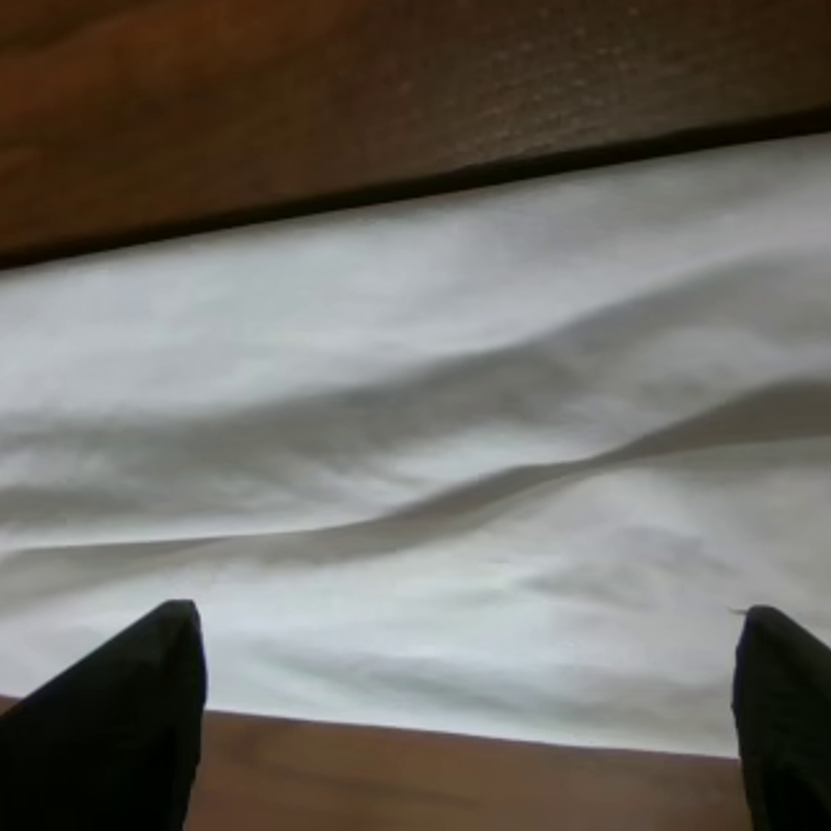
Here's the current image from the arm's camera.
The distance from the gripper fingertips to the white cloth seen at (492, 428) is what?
100 millimetres

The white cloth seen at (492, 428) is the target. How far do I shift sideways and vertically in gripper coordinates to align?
right 4 millimetres and down 22 millimetres

